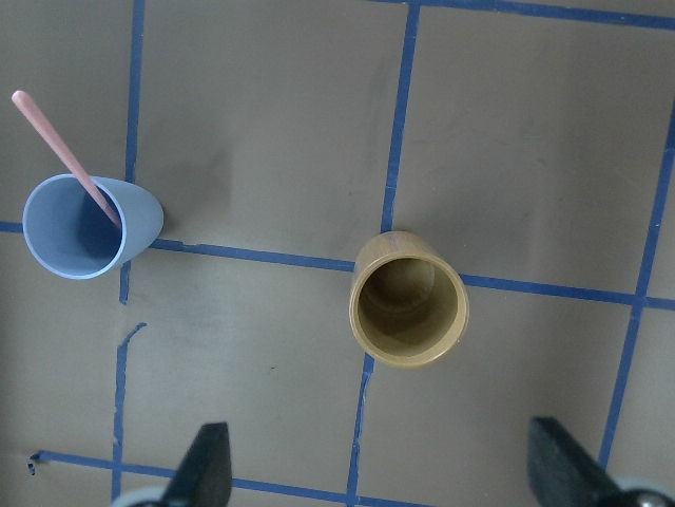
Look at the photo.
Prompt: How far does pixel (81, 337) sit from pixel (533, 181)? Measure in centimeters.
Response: 45.7

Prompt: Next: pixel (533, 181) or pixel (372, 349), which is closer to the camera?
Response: pixel (372, 349)

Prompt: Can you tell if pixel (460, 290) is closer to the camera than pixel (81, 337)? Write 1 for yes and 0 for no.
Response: 1

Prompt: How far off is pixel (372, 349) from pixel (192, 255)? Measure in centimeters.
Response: 21.7

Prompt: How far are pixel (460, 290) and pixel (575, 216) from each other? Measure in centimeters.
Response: 17.8

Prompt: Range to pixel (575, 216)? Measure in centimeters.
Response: 43.7

